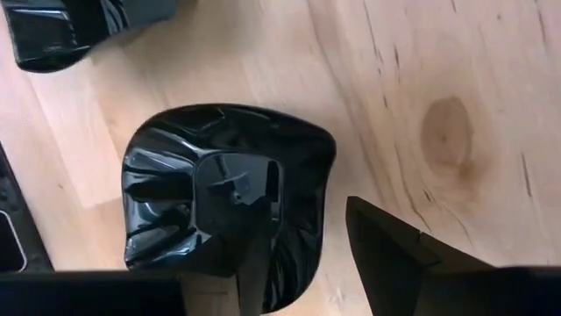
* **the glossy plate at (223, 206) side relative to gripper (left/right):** left
